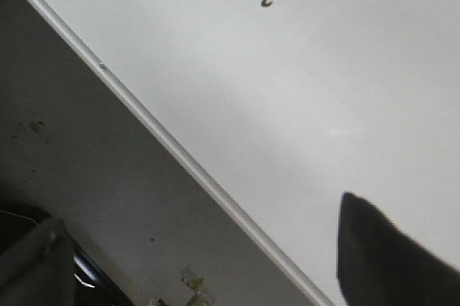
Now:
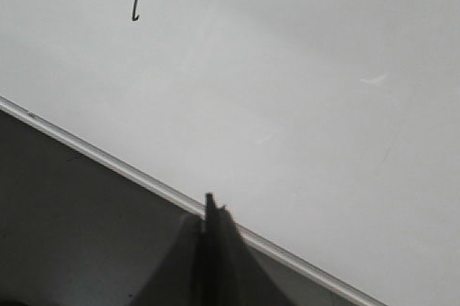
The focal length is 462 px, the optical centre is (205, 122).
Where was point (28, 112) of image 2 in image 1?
[101, 63]
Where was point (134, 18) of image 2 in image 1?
[265, 4]
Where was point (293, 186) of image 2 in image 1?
hidden
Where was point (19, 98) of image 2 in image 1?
[95, 44]
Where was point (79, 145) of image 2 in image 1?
[149, 121]
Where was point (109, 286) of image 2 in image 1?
[134, 224]
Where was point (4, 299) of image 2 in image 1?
[32, 204]
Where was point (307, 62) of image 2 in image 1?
out of view
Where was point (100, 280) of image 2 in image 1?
[128, 215]
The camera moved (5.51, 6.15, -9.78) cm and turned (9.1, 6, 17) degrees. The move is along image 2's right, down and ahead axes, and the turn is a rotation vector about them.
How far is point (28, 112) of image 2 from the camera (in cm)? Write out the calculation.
Match in image 1: (101, 63)
Lens distortion: small
Without the rotation = (101, 63) rotated by (-9.1, -6, -17) degrees = (47, 176)
Parallax in y = 176 - 112 = 64 px
Pixels from centre = 176 - 122 = 54 px
Depth = (focal length · move down - pixels from centre · move ahead) / parallax = (462 · 6.15 - 54 · (-9.78)) / 64 = (2841.3 - (-528.12)) / 64 = 3369.42 / 64 = 52.6 cm
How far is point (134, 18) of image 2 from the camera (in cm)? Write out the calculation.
Match in image 1: (265, 4)
Lens distortion: small
Without the rotation = (265, 4) rotated by (-9.1, -6, -17) degrees = (191, 74)
Parallax in x = 191 - 134 = 57 px
Pixels from centre = 191 - 205 = -14 px
Depth = (focal length · move right - pixels from centre · move ahead) / parallax = (462 · 5.51 - (-14) · (-9.78)) / 57 = (2545.62 - 136.92) / 57 = 2408.7 / 57 = 42.3 cm
